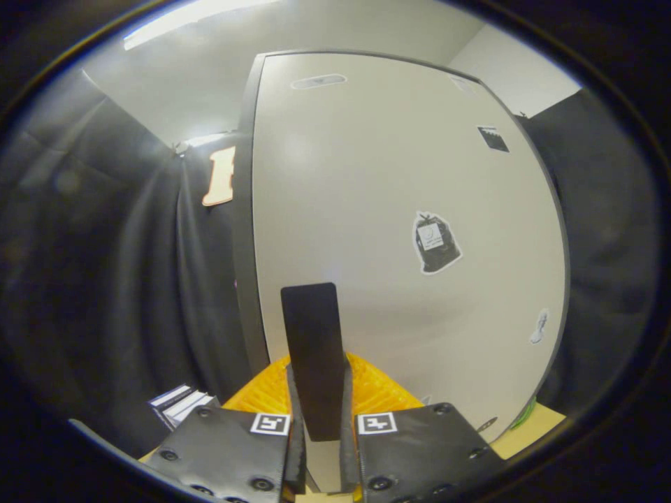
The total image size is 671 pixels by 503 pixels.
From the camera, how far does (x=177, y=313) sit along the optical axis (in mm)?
672

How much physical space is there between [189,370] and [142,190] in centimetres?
78.0

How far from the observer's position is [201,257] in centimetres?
72.6

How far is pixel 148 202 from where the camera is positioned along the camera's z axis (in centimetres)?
60.4

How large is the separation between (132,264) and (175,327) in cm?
30.8

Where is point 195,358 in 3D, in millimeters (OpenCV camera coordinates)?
(-526, 456, 654)

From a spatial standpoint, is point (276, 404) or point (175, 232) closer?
point (276, 404)

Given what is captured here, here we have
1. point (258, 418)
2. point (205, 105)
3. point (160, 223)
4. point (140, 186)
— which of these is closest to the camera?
point (258, 418)

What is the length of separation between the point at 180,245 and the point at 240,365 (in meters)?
0.564

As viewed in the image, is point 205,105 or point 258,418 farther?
point 205,105

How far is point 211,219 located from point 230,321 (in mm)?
430

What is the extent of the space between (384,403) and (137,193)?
0.895 metres

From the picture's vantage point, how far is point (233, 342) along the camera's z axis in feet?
2.201

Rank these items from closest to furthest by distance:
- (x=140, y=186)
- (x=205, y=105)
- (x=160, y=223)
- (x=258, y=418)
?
(x=258, y=418)
(x=140, y=186)
(x=160, y=223)
(x=205, y=105)

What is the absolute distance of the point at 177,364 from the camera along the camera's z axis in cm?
57.2

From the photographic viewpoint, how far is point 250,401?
0.252 feet

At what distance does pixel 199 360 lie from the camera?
653 mm

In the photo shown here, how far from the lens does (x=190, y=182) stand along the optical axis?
798 millimetres

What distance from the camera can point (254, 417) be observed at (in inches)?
2.35

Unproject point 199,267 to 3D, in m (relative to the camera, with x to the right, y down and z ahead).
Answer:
(-0.486, 0.063, 0.717)

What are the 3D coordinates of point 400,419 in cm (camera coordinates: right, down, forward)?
(2.5, 7.0, 5.9)

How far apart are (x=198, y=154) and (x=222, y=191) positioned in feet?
1.168
